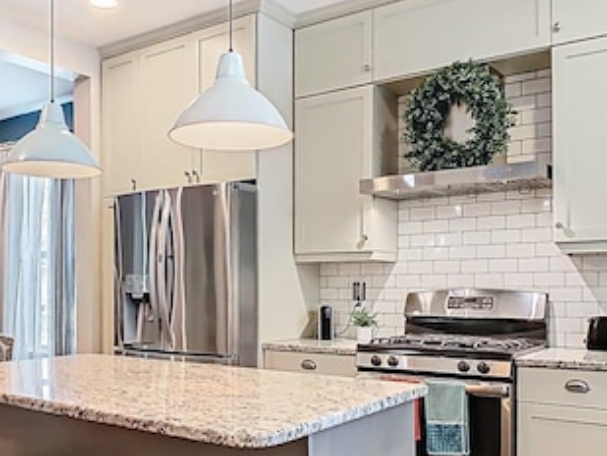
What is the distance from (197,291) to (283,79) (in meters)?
1.30

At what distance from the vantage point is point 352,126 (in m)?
4.07

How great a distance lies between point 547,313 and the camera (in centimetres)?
370

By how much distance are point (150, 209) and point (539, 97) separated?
7.08 ft

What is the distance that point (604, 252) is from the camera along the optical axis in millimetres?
3420

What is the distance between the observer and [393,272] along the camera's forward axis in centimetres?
419

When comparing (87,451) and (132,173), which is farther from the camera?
(132,173)

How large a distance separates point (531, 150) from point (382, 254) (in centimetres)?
92

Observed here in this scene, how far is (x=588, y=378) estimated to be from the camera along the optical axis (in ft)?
9.96

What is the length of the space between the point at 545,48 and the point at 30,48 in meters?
2.77

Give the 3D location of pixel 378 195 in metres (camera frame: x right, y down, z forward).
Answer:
(0.40, -0.17, 3.98)

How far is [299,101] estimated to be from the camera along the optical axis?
167 inches

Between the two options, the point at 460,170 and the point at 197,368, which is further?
the point at 460,170

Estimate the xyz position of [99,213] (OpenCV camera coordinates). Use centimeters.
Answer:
(-132, -9, 458)

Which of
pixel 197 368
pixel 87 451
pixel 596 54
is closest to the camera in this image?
pixel 87 451

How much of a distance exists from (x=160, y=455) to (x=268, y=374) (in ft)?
1.82

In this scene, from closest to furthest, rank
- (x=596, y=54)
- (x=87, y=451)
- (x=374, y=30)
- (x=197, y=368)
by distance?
(x=87, y=451) → (x=197, y=368) → (x=596, y=54) → (x=374, y=30)

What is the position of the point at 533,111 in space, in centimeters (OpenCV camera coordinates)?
(116, -58, 386)

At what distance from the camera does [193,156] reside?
4182 mm

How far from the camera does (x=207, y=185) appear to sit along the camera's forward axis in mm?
3952

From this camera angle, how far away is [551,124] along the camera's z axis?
12.2 feet

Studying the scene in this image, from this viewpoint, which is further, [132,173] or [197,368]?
[132,173]

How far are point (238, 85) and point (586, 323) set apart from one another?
2.21 m
